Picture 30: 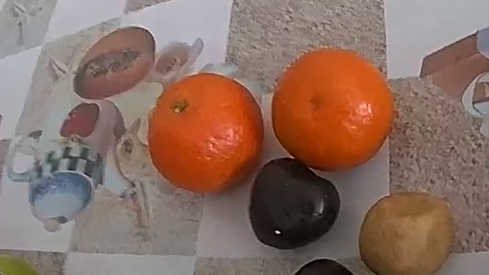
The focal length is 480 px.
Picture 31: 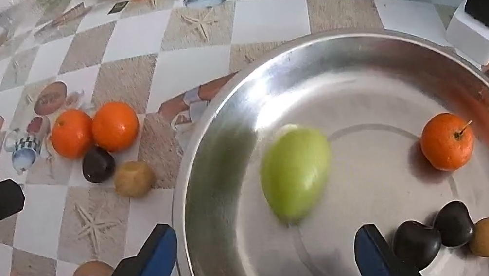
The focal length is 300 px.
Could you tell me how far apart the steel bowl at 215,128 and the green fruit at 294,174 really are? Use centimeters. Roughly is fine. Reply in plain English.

Straight-line distance, the steel bowl at 215,128 to the green fruit at 294,174: 5cm.

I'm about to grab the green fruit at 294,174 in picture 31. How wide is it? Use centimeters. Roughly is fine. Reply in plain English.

The breadth of the green fruit at 294,174 in picture 31 is about 4cm.

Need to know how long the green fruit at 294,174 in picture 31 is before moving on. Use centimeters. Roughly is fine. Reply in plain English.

Lengthwise, the green fruit at 294,174 in picture 31 comes in at around 6cm.

